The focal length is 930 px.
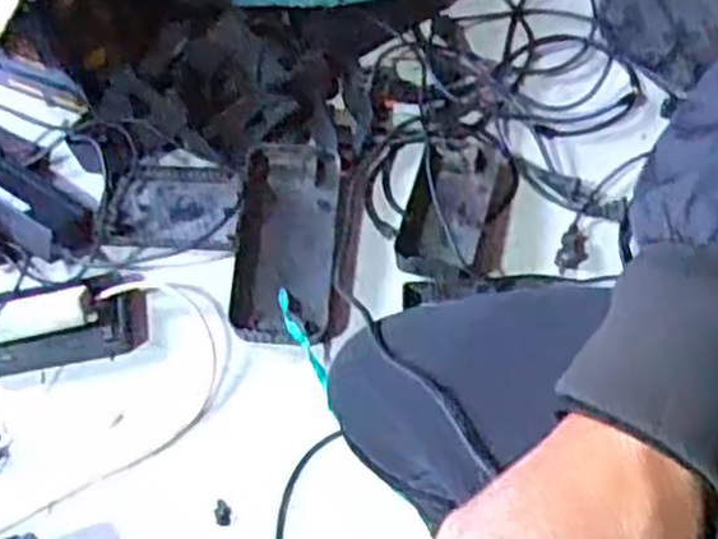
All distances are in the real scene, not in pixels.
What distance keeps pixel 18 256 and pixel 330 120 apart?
35.7 cm

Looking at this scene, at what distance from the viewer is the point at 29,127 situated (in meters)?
1.067

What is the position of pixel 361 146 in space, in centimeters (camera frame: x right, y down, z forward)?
(0.3, -13.5, 101.3)

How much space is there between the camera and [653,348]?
33.7 cm

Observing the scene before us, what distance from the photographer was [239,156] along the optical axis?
1.001 m

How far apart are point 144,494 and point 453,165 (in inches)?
18.18

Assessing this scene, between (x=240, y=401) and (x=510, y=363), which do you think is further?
(x=240, y=401)

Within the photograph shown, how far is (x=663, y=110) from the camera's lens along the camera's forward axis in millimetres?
1016

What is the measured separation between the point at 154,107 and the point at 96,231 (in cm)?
14.5

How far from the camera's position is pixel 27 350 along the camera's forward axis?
3.016ft

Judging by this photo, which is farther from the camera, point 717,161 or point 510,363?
point 510,363

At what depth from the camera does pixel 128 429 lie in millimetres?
908

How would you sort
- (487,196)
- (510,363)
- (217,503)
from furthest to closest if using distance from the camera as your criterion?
(487,196) → (217,503) → (510,363)

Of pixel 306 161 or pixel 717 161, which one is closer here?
pixel 717 161

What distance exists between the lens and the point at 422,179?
3.277 ft

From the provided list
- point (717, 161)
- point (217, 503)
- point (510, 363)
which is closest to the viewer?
point (717, 161)

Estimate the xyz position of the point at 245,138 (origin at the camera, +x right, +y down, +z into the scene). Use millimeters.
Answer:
(-123, -141, 1005)

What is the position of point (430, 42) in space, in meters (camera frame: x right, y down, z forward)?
(0.081, -0.257, 1.049)

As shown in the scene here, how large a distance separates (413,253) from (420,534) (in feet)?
0.889

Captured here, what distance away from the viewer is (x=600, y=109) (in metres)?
1.020

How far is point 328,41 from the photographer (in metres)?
1.034

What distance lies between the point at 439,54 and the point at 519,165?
16.0 cm

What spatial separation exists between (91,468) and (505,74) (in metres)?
0.603
